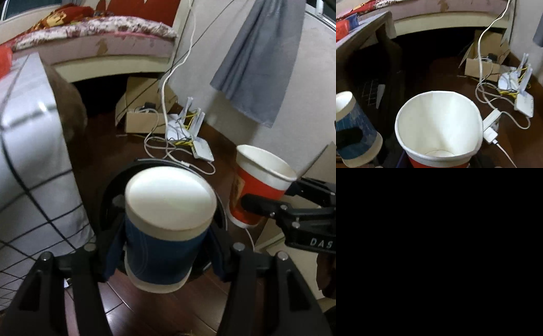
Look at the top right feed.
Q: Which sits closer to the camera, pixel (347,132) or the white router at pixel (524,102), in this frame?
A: Pixel (347,132) is in front.
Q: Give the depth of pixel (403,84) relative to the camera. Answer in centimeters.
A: Pixel (403,84) sits about 62.0 centimeters away.
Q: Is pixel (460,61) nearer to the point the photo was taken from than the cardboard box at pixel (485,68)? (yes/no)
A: no
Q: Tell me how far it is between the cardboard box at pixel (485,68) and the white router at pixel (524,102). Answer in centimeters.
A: Somewhere around 27.2 centimeters.
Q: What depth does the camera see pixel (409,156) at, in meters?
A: It's about 0.075 meters away.
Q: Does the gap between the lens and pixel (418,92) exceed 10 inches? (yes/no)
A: yes
